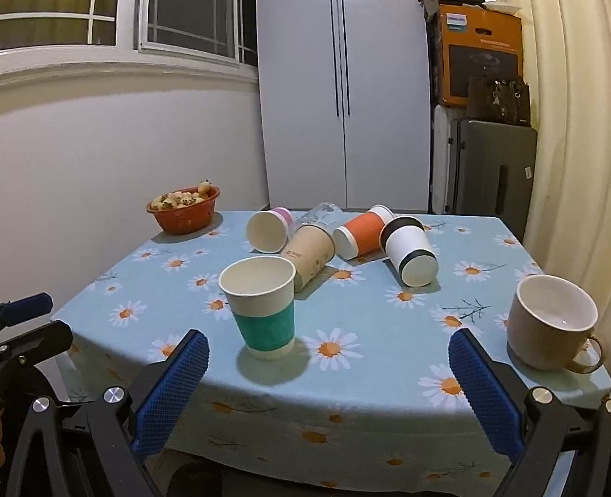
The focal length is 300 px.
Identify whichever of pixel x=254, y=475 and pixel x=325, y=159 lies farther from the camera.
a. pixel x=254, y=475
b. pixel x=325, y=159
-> b. pixel x=325, y=159
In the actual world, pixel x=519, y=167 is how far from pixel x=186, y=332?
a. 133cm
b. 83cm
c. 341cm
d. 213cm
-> a. 133cm
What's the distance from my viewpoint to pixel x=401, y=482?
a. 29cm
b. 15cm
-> a. 29cm
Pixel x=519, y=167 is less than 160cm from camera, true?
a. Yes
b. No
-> a. Yes
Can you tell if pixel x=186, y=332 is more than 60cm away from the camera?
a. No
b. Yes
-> a. No
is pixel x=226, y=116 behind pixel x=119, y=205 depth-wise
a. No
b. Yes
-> b. Yes
